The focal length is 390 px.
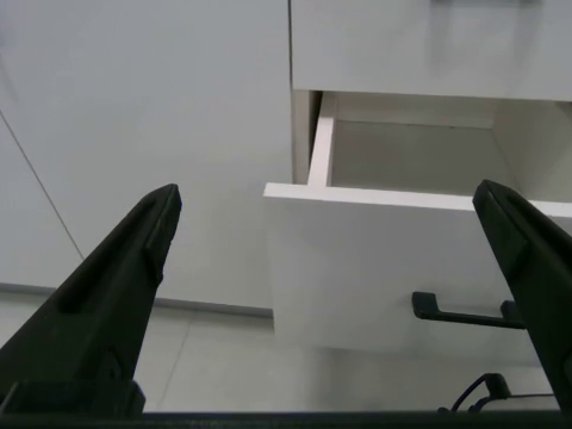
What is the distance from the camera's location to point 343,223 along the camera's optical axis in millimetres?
316

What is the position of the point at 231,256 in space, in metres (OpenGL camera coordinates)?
(-0.088, -0.069, -0.636)

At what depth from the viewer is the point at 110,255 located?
3.82 inches

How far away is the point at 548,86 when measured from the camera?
1.333 ft

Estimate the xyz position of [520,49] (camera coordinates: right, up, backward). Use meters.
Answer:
(0.238, 0.168, -0.388)

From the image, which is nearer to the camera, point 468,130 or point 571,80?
point 571,80

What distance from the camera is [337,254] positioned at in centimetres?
33.9

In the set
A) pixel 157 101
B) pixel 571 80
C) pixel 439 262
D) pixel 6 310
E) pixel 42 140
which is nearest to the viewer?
pixel 439 262

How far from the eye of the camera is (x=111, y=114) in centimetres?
50.3

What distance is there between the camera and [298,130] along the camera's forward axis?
0.485 metres

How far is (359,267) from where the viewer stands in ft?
1.136

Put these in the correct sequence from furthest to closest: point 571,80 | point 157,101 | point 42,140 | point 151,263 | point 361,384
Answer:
point 361,384 → point 42,140 → point 157,101 → point 571,80 → point 151,263

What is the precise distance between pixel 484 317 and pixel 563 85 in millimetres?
265

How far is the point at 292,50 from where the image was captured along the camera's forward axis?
1.382 feet

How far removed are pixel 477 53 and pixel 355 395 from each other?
1.853 ft

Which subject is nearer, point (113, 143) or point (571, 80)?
point (571, 80)

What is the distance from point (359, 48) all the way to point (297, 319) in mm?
293

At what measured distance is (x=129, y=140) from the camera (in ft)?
1.713

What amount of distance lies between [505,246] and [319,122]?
373 mm

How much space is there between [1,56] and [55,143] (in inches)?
4.53

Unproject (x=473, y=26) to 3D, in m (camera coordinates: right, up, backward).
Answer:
(0.186, 0.186, -0.382)

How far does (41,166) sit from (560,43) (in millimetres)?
663
